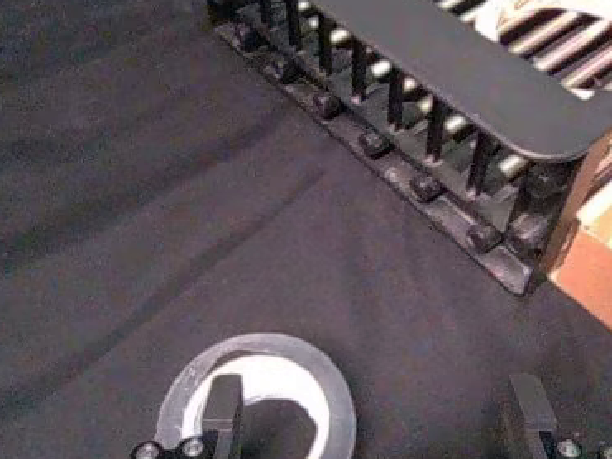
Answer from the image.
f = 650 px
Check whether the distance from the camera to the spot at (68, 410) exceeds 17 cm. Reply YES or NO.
YES
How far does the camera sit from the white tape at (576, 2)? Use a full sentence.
The white tape at (576, 2) is at a depth of 31.3 cm.
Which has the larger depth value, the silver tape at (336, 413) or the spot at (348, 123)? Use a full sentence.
Between the silver tape at (336, 413) and the spot at (348, 123), the object deeper in the scene is the spot at (348, 123).
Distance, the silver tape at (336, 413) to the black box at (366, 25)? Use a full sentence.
Measured in 3D, the distance from the silver tape at (336, 413) to the black box at (366, 25) is 12.1 cm.
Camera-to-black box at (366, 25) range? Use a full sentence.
The camera sees the black box at (366, 25) at a depth of 20.5 cm.
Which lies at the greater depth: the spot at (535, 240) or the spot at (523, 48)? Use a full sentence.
When the spot at (535, 240) and the spot at (523, 48) are compared by camera distance, the farther is the spot at (523, 48).
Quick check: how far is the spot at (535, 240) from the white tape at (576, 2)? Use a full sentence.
The direct distance between the spot at (535, 240) and the white tape at (576, 2) works out to 16.1 cm.
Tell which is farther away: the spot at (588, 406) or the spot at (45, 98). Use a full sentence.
When the spot at (588, 406) and the spot at (45, 98) are compared by camera distance, the farther is the spot at (45, 98).
